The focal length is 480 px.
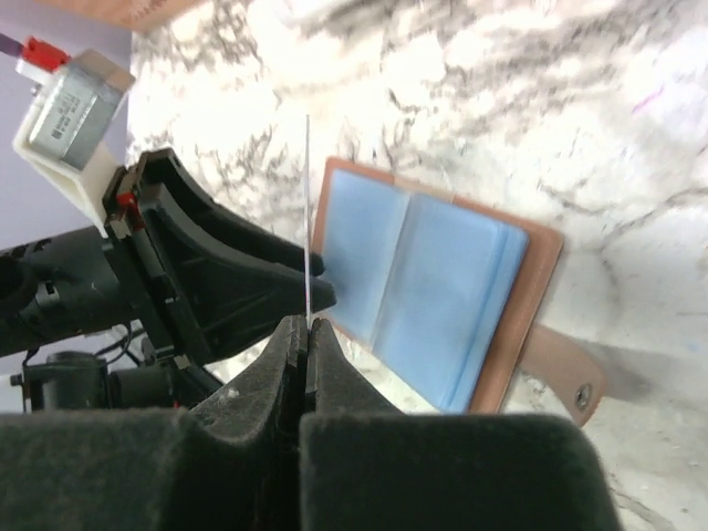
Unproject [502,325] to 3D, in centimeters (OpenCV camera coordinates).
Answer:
(6.7, 2.7, 22.1)

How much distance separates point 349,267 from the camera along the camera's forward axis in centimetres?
29.7

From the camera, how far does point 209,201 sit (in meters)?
0.273

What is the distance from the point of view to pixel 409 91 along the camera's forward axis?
0.268 meters

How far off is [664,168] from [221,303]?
0.677ft

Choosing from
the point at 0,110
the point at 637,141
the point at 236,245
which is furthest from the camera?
the point at 0,110

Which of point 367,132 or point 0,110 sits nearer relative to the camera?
point 367,132

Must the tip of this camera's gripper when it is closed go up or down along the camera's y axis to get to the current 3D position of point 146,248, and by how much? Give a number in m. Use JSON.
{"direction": "up", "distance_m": 0.028}

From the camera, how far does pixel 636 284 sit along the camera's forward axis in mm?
185

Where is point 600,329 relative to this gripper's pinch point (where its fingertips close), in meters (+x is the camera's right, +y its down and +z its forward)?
(0.111, 0.006, 0.046)

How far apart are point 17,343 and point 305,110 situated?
231 mm

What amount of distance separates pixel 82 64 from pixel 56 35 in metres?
0.565

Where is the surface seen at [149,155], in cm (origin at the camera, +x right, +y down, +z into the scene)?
(-11.2, -6.1, 25.8)

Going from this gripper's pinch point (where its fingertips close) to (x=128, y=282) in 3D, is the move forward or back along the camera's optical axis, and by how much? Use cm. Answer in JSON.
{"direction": "forward", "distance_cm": 7.6}

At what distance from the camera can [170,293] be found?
239 mm

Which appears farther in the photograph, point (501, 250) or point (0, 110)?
point (0, 110)

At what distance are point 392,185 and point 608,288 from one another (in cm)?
12.7

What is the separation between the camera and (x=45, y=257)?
0.762 ft

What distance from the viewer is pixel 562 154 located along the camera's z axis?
0.674 feet

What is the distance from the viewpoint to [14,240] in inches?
24.85

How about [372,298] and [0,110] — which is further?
[0,110]

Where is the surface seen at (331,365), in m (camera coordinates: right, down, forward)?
(-0.005, 0.021, 0.101)

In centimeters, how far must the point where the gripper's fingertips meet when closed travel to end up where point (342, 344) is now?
16.4

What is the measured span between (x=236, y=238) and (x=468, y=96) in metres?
0.149

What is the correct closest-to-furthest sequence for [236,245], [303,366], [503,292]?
1. [303,366]
2. [503,292]
3. [236,245]

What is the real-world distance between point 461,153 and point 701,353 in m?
0.131

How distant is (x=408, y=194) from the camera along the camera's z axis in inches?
10.50
